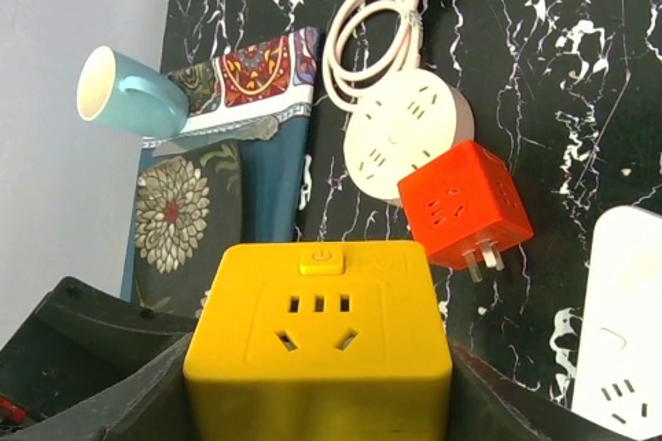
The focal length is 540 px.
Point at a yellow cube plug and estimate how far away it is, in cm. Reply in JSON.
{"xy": [319, 367], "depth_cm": 11.5}
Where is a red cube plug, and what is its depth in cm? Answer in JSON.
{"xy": [463, 206], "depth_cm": 33.0}
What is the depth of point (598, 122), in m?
0.339
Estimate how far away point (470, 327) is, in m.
0.382
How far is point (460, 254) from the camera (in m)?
0.355
